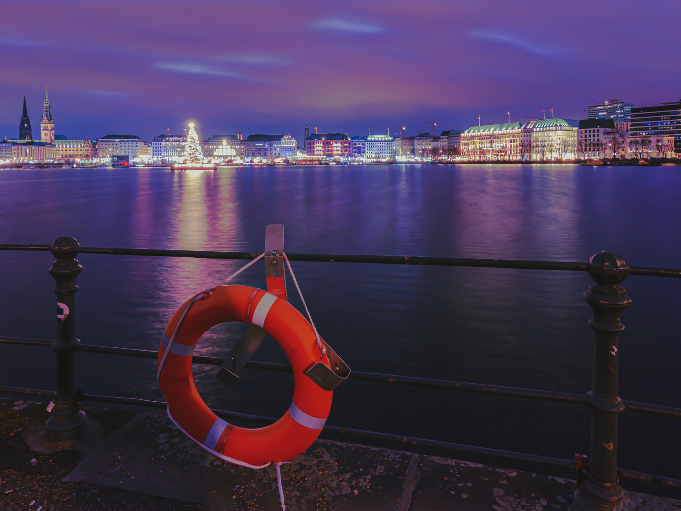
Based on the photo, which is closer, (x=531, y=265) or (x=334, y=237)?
(x=531, y=265)

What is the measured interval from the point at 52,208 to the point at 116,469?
123 feet

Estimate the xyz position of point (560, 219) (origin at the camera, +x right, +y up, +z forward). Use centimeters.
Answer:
(1169, 190, 2836)

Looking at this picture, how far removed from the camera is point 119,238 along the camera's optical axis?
22.3 meters

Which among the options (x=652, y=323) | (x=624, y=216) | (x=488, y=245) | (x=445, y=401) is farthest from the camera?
(x=624, y=216)

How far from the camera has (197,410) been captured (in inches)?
86.7

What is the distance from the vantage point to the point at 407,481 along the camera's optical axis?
2322 mm

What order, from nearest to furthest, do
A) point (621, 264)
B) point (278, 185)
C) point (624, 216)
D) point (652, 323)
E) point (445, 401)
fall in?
1. point (621, 264)
2. point (445, 401)
3. point (652, 323)
4. point (624, 216)
5. point (278, 185)

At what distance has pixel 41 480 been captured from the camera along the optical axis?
2347 millimetres

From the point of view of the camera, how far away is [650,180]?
6547cm

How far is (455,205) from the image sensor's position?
118 feet

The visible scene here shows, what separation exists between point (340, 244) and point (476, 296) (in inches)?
361

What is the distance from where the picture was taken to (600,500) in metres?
2.09

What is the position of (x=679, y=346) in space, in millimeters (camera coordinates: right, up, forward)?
(5472, -1469, 8642)

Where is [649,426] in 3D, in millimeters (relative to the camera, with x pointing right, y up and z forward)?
(3517, -1941, 6093)

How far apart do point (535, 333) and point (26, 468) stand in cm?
820

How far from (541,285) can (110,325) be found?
9292 mm

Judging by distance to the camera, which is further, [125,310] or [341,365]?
[125,310]

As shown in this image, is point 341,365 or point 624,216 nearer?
point 341,365

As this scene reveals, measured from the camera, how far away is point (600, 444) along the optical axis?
2108 mm

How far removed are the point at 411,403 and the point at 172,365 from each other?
493 cm

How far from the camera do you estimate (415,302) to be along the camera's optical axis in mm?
11224

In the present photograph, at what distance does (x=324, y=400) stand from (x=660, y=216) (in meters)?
32.9
